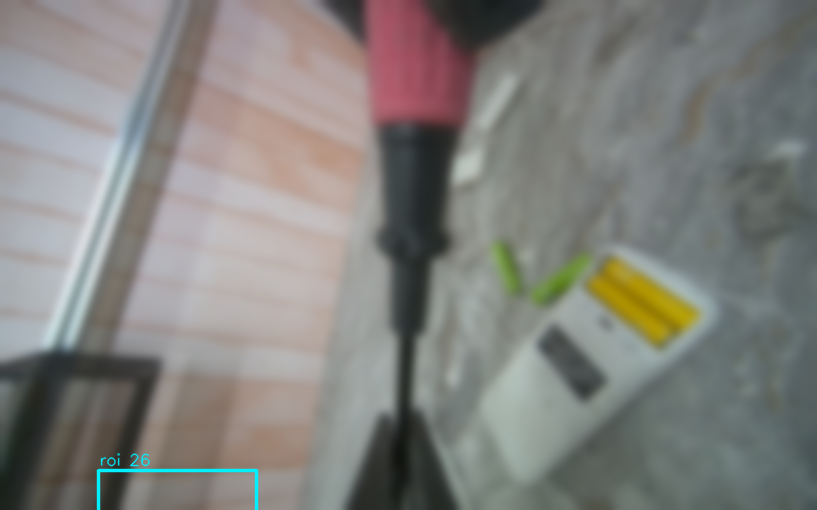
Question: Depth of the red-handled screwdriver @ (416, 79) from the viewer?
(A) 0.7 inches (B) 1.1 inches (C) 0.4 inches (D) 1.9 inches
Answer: D

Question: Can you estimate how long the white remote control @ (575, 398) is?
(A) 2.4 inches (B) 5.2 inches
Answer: B

